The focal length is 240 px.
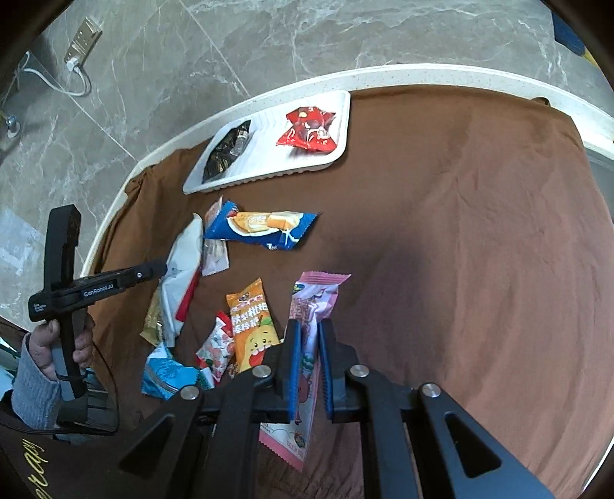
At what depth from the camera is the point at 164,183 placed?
45.7cm

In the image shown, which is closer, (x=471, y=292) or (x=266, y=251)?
(x=471, y=292)

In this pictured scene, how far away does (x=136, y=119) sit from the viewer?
0.40 metres

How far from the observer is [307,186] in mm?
277

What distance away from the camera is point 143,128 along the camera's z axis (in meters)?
0.42

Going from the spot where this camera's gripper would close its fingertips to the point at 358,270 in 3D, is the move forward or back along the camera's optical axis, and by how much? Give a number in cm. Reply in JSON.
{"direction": "forward", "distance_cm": 7.9}

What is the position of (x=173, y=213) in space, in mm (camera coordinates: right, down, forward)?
(-251, -94, 378)

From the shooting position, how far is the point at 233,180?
29.6cm

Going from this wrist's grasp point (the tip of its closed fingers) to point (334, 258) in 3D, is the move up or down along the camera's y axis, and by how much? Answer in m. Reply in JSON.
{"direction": "up", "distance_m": 0.042}

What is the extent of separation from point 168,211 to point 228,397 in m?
0.43

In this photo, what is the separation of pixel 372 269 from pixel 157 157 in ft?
2.16

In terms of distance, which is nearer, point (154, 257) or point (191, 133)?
point (154, 257)

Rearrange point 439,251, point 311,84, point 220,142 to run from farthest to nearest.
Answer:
1. point 220,142
2. point 311,84
3. point 439,251

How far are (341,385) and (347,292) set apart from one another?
0.450 feet

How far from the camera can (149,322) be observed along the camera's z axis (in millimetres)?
248

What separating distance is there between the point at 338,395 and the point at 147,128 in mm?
688

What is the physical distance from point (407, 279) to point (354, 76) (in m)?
0.34

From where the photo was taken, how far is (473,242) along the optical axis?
17.3 cm

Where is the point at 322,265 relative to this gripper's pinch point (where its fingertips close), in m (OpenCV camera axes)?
(0.012, -0.036, 0.096)

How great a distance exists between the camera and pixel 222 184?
307 millimetres

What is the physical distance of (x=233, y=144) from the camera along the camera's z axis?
362mm

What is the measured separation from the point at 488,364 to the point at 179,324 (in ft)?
1.06

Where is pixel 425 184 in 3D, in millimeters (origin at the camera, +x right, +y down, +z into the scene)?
(123, -85, 217)

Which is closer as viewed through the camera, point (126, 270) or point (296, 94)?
point (126, 270)

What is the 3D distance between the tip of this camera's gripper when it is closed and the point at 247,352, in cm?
8.5

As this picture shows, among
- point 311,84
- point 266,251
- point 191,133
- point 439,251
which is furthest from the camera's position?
point 191,133

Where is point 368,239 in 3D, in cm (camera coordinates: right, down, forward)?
(5.7, -2.4, 21.7)
